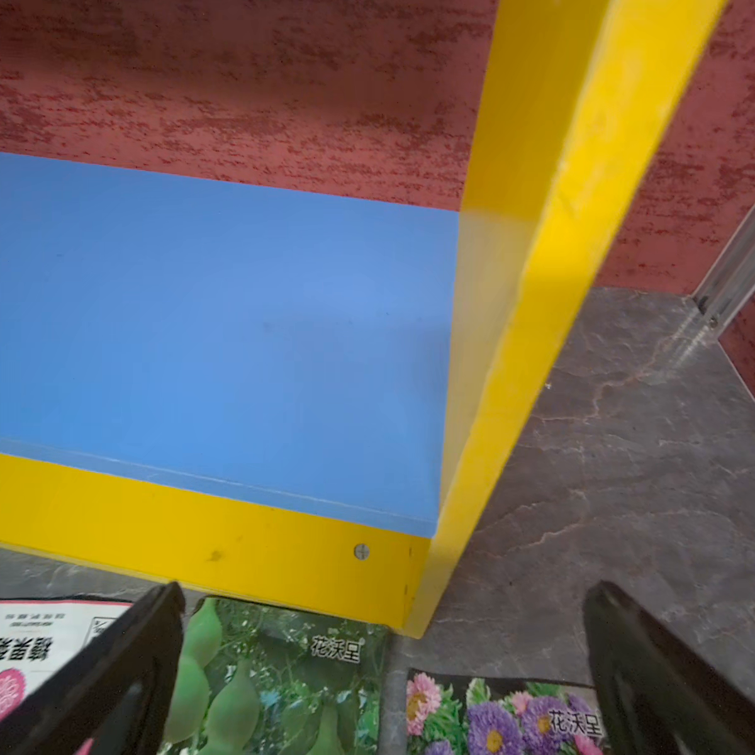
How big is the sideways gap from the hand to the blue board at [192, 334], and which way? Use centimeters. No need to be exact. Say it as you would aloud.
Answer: left eight centimetres
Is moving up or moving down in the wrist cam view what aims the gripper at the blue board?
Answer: up
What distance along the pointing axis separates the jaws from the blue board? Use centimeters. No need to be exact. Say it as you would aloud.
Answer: eleven centimetres
